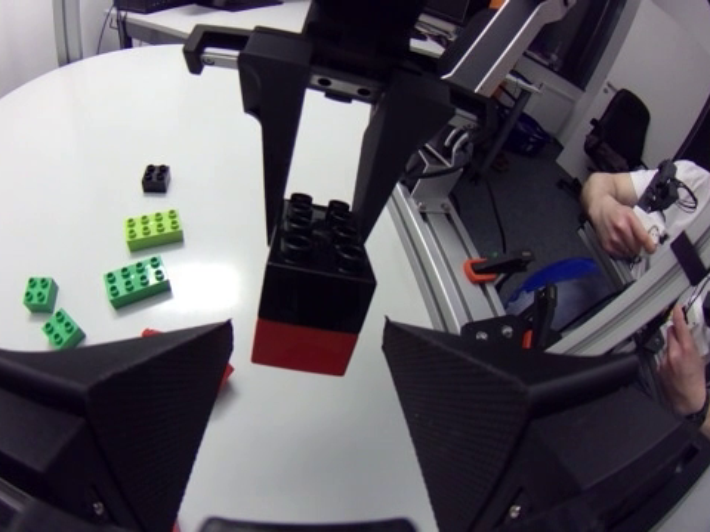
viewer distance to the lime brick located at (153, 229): 30 centimetres
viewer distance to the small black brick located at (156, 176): 34 centimetres
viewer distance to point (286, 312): 9 centimetres
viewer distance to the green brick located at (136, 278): 27 centimetres
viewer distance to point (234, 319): 30 centimetres
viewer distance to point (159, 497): 6 centimetres
